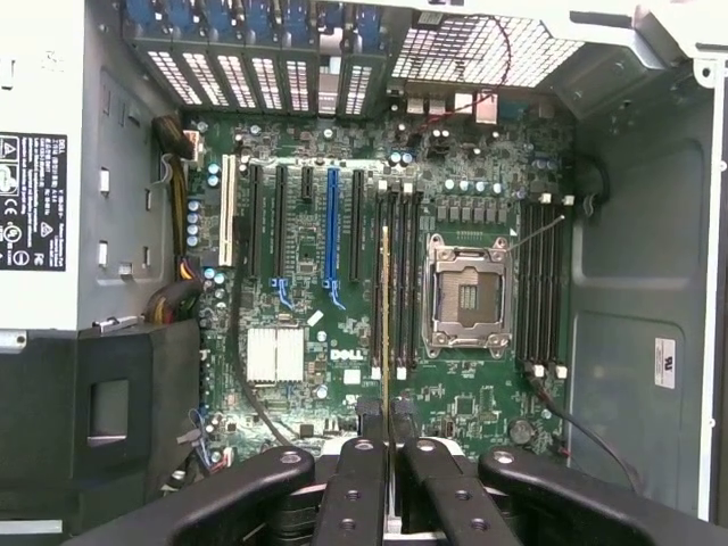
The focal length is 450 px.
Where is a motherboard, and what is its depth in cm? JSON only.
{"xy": [400, 239], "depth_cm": 37.0}
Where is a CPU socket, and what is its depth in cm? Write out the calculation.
Pixel: (469, 281)
Endpoints: (466, 347), (468, 247)
Apparent size = √((468 - 466)² + (347 - 247)²) = 100 px
True size ≈ 8.4 cm
Depth = focal length × true size / apparent size = 450 × 8.4 / 100 = 37.8 cm
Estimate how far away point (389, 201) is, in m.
0.366
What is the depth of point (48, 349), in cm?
20.8
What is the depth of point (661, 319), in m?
0.285
